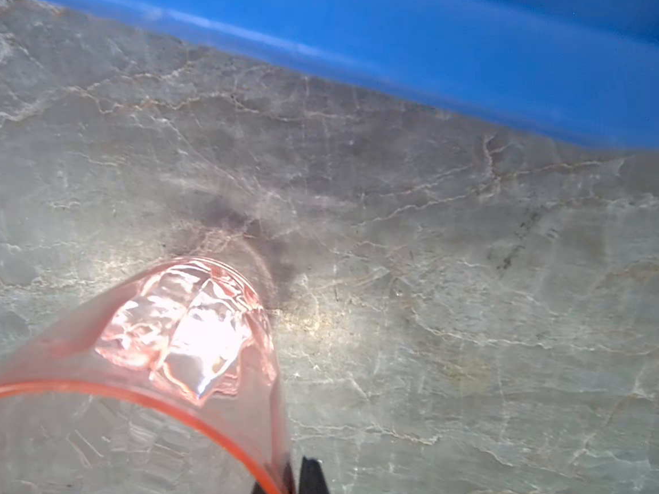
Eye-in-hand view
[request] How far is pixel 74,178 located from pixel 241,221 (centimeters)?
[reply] That's roughly 7.5 centimeters.
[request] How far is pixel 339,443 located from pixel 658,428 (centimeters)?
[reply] That's roughly 14.4 centimeters.
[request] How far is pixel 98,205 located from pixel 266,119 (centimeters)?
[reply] That's roughly 8.2 centimeters.
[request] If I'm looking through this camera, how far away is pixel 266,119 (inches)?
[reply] It's about 5.9 inches away.
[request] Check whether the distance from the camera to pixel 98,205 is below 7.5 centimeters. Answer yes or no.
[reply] no
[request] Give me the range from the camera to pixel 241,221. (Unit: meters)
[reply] It's about 0.161 meters away.
